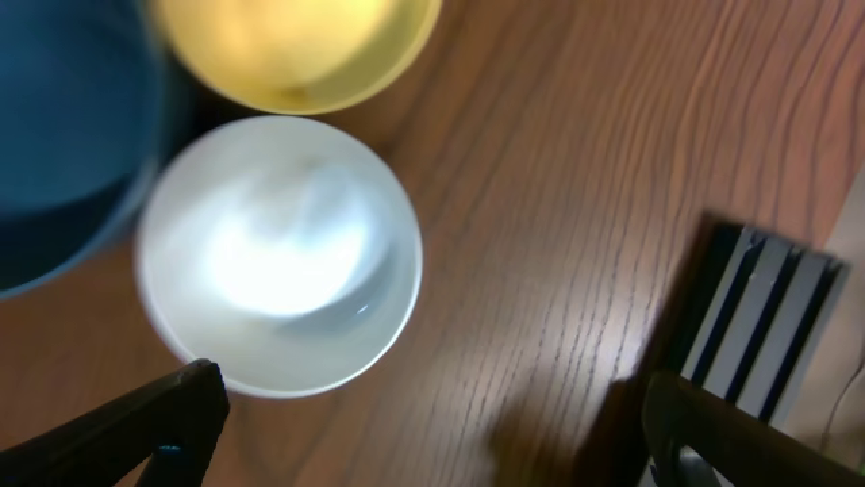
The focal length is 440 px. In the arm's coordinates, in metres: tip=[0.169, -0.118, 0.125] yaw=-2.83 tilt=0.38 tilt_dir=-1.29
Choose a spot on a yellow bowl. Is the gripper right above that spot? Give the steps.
Yellow bowl: at (299, 56)
Where the gripper would land: (427, 294)
Error right in the image: about -0.065 m
Error up in the image: about 0.123 m
Image right, in the arm's axes = (cos(yaw), sin(yaw)) = (cos(-2.83), sin(-2.83)) = (-0.952, -0.307)
Image up, in the arm's axes = (-sin(yaw), cos(yaw)) = (0.307, -0.952)
Move = error right * image right + error up * image up = -0.065 * (-0.952, -0.307) + 0.123 * (0.307, -0.952) = (0.100, -0.097) m
Goal = tip + move = (0.169, -0.118) + (0.100, -0.097) = (0.269, -0.215) m
Distance to move = sqrt(0.100^2 + (-0.097)^2) = 0.139 m
Lined up (within 0.02 m)? 0.139 >= 0.02, so no
